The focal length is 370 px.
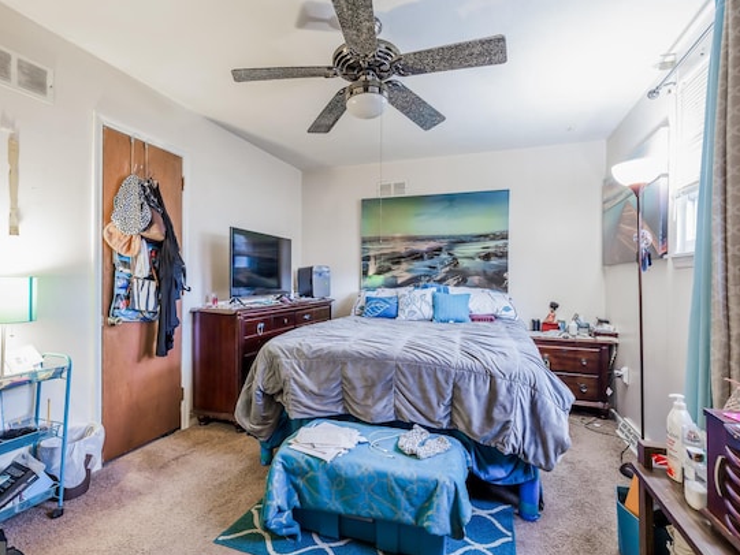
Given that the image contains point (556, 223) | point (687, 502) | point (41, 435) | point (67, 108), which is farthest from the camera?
point (556, 223)

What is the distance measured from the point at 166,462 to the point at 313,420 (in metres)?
1.12

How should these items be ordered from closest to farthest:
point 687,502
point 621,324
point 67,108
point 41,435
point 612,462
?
1. point 687,502
2. point 41,435
3. point 67,108
4. point 612,462
5. point 621,324

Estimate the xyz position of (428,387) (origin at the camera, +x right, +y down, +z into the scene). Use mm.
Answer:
(295, 564, 1913)

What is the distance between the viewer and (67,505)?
72.6 inches

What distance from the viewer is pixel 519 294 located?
4.05 m

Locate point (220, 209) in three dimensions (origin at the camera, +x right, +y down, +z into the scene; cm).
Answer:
(-137, -62, 334)

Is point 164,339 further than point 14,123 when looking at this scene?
Yes

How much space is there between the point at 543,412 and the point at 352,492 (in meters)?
0.95

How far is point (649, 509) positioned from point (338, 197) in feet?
13.2

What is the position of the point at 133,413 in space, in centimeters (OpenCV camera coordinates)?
(-165, 95, 248)

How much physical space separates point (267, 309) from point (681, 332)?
9.15 feet

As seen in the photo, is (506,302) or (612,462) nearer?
(612,462)

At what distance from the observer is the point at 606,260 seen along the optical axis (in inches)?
144

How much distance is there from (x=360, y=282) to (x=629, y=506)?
130 inches

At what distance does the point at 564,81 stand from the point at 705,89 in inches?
31.5

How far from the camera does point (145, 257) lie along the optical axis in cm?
250

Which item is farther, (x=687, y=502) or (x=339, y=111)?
(x=339, y=111)

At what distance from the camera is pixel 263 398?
217 centimetres

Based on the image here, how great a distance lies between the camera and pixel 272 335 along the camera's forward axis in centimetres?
324

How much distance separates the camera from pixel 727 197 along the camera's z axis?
145 cm

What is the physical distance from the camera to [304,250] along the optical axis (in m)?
4.82

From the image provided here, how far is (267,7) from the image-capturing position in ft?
6.00
